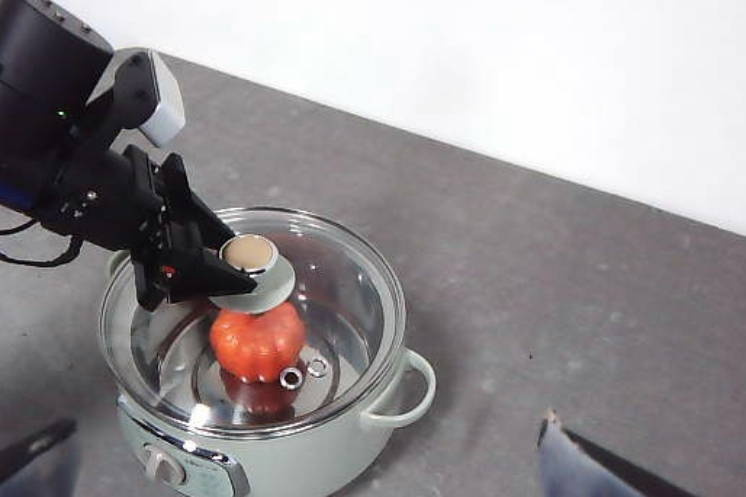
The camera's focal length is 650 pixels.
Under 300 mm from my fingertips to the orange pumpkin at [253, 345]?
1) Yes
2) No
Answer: 2
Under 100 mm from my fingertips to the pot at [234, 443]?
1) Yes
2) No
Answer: 2
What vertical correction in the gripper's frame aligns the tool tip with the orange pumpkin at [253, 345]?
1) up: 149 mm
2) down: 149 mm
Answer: 2
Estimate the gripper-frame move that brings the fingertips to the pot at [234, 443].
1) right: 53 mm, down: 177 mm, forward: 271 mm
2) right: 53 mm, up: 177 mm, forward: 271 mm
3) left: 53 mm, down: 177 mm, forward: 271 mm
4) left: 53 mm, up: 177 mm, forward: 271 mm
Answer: 3
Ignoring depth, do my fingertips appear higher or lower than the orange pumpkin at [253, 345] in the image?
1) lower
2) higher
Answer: 1
